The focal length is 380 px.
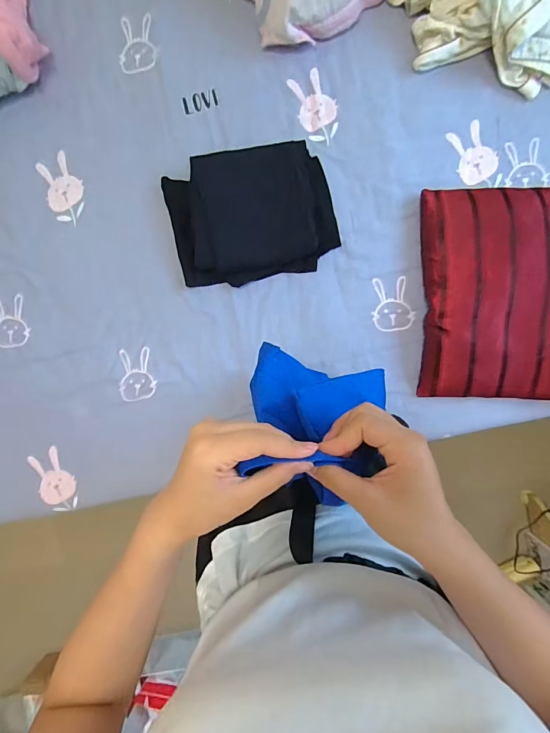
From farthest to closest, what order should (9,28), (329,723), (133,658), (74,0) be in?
1. (74,0)
2. (9,28)
3. (133,658)
4. (329,723)

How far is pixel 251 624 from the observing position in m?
0.274

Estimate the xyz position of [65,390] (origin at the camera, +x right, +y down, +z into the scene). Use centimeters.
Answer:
(-49.3, 5.6, 89.9)

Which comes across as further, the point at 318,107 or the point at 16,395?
the point at 16,395

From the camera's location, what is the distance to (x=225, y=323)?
865 millimetres

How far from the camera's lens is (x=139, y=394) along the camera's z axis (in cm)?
87.4

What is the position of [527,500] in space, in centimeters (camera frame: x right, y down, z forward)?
(81.6, 43.1, 123.5)

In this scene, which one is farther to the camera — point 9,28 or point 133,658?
point 9,28

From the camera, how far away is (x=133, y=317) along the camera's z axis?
2.877ft

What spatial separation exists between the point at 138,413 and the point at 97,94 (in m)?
0.739

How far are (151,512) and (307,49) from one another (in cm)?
96.8

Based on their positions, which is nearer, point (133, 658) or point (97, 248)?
point (133, 658)

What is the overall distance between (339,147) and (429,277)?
0.341 meters

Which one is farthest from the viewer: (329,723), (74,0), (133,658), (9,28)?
(74,0)

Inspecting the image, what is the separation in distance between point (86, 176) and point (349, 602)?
38.76 inches

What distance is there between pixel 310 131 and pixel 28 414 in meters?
0.922

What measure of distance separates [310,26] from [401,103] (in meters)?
0.242

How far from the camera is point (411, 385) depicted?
835 millimetres

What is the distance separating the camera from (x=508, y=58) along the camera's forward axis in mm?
751

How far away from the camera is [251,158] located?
29.73 inches

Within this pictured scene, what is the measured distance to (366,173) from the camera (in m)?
0.827

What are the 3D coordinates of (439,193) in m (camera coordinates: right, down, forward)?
(0.337, -0.353, 0.782)

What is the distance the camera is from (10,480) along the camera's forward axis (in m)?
0.926
